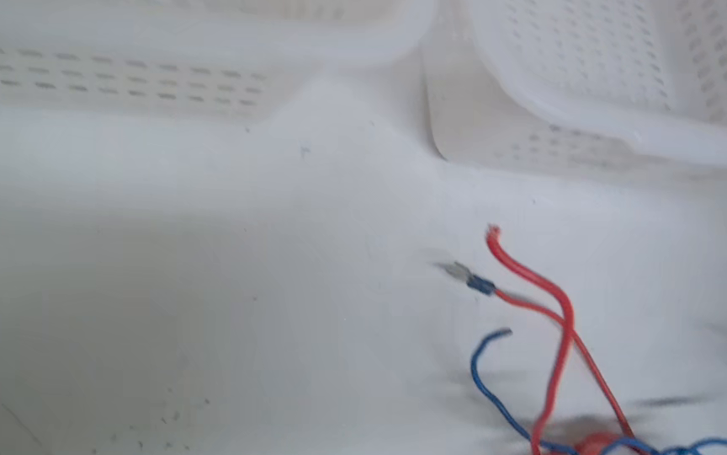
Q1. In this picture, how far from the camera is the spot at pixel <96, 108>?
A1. Roughly 23.7 centimeters.

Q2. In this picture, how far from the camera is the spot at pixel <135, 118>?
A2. Roughly 24.8 centimeters.

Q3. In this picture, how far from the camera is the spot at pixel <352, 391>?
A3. Roughly 24.0 centimeters.

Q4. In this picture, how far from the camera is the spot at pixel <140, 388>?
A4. Roughly 21.3 centimeters.

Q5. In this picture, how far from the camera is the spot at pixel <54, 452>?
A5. Roughly 19.7 centimeters.

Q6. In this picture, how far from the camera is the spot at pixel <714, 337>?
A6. Roughly 32.1 centimeters.

